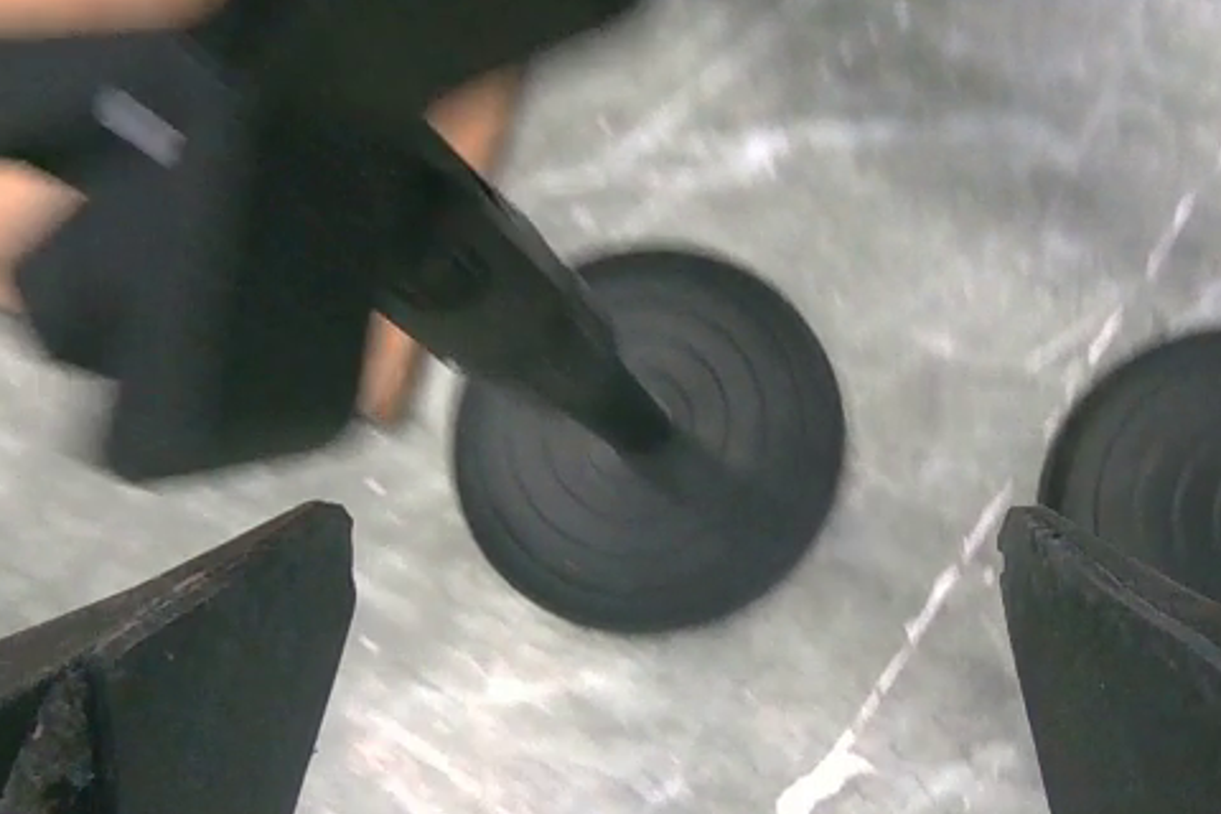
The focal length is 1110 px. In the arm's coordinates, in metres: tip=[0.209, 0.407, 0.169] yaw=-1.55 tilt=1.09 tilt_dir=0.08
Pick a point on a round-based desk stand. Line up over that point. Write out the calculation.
Round-based desk stand: pixel (652, 438)
Going straight down, the gripper lands at: (761, 580)
Error right in the image ~ -0.026 m
Error up in the image ~ 0.036 m
Image right, in the arm's axes = (cos(yaw), sin(yaw)) = (cos(-1.55), sin(-1.55)) = (0.021, -1.000)
Image up, in the arm's axes = (-sin(yaw), cos(yaw)) = (1.000, 0.021)
Move = error right * image right + error up * image up = -0.026 * (0.021, -1.000) + 0.036 * (1.000, 0.021) = (0.035, 0.027) m
New position = tip + move = (0.209, 0.407) + (0.035, 0.027) = (0.244, 0.434) m
Length of the move = sqrt(0.035**2 + 0.027**2) = 0.044 m
Lined up to begin with (within 0.02 m)? 0.044 >= 0.02, so no
